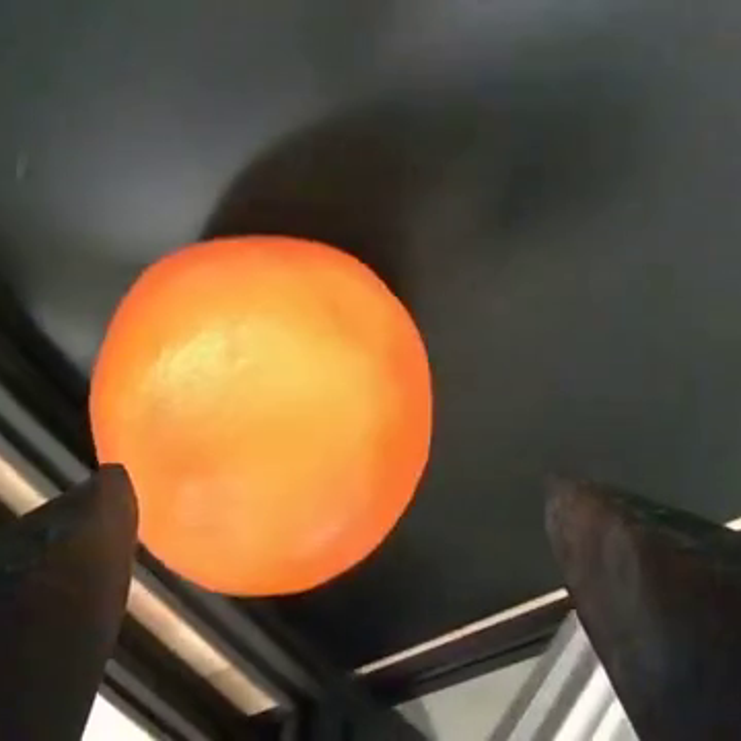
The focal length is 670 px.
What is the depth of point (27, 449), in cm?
18.5
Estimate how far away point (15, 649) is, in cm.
6.7
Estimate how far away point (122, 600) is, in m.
0.097
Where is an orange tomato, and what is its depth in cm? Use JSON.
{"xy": [264, 414], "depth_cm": 11.7}
